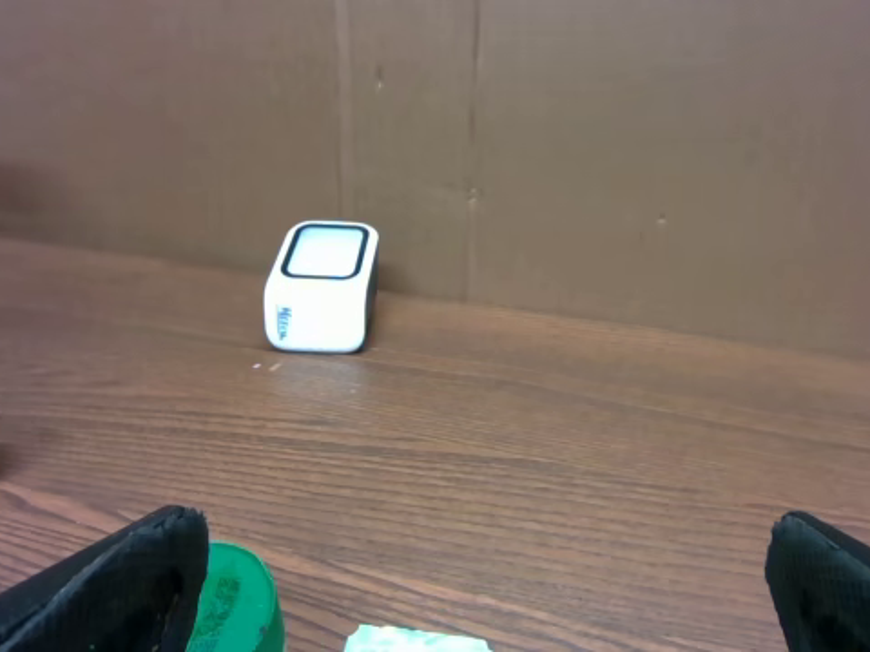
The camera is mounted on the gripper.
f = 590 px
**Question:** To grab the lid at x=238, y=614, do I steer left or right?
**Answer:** left

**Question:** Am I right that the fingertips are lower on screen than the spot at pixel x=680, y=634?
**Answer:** no

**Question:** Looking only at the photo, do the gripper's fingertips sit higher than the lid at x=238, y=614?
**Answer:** yes

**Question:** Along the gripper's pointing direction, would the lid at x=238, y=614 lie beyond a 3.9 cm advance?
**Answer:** yes

